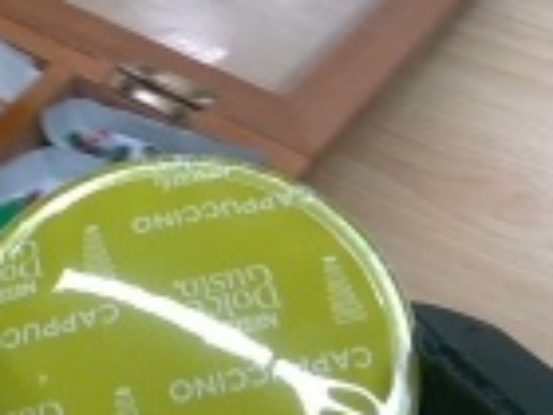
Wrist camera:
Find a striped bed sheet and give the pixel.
The camera can't see the striped bed sheet from here.
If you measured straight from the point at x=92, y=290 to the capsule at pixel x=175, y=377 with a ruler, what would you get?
About 1.2 centimeters.
